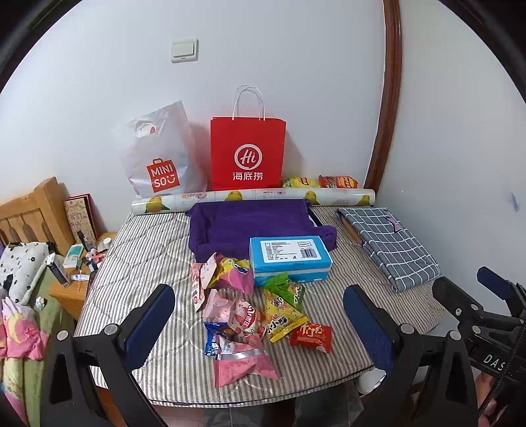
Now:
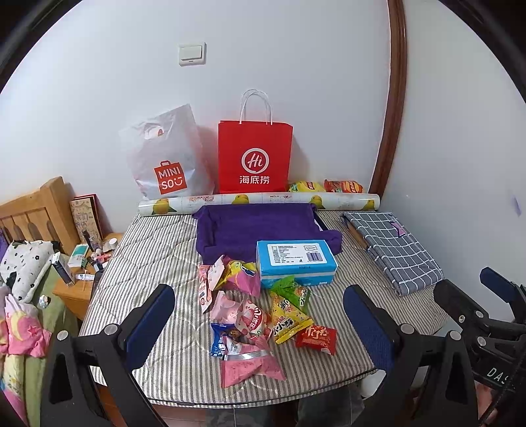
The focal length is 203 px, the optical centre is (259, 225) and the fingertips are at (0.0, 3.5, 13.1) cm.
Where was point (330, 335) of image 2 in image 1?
[326, 333]
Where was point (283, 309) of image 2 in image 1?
[276, 307]
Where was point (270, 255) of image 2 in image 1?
[263, 252]
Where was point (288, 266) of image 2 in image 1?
[282, 262]
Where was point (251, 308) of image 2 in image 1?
[244, 306]
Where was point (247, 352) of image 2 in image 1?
[240, 351]
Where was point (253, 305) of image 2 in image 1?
[246, 303]
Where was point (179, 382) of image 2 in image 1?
[173, 382]
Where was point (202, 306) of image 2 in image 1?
[195, 305]
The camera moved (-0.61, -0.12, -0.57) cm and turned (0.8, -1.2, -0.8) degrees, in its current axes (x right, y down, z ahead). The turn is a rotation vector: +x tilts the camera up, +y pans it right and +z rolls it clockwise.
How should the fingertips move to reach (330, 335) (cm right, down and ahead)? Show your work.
In image 1: (326, 333)
Lens distortion: too large to triangulate
Estimated depth ~ 29.3 cm
Right of the camera ~ 12.3 cm
Down from the camera ~ 18.7 cm
From the fingertips = (right, down, depth) - fingertips = (12.3, 18.7, 29.3) - (0.0, 3.5, 13.1) = (12.3, 15.2, 16.2) cm
Between the fingers? no
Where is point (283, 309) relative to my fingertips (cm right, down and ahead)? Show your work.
In image 1: (276, 307)
Lens distortion: small
With the camera's turn undone = (276, 307) rotated by (-0.8, 1.2, 0.8) degrees = (279, 311)
Disparity in x = 279 - 283 = -4 px, too small to triangulate
Estimated depth ~ 30.1 cm
Right of the camera ~ 3.8 cm
Down from the camera ~ 13.3 cm
From the fingertips = (right, down, depth) - fingertips = (3.8, 13.3, 30.1) - (0.0, 3.5, 13.1) = (3.8, 9.8, 17.0) cm
Between the fingers? no
